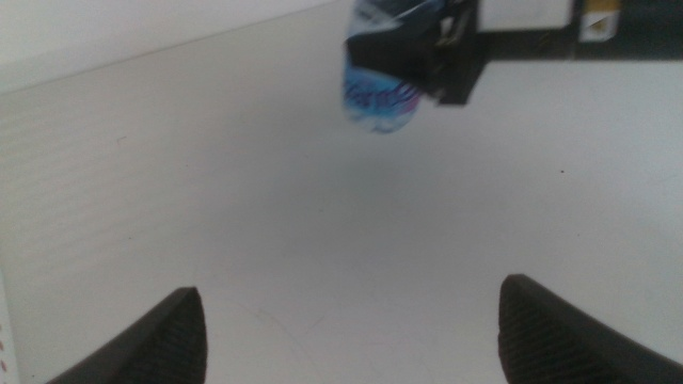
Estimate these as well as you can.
**Tell me which way, left or right, the TCP should go for the bottle at (372,101).**
right

**Measure how far the bottle at (372,101) sits above or below the gripper's centerline in the wrist view. Measure in centimeters.**
1.1 up

